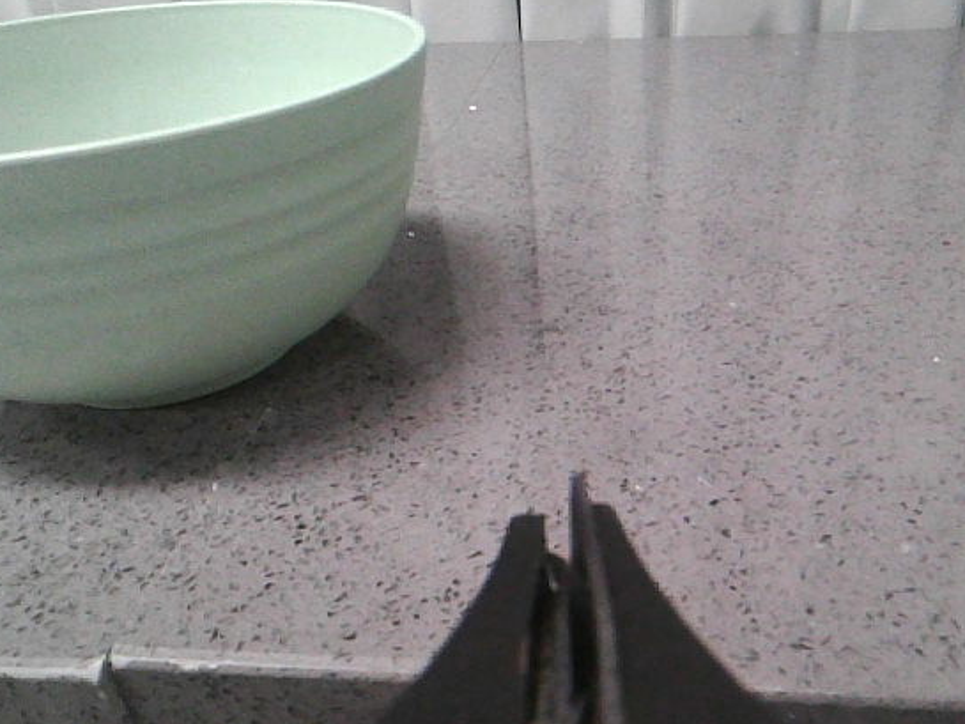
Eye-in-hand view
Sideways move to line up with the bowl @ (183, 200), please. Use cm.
Left 8.7 cm
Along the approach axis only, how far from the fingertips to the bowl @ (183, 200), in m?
0.100 m
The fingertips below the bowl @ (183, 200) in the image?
Yes
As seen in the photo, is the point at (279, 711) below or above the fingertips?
Below
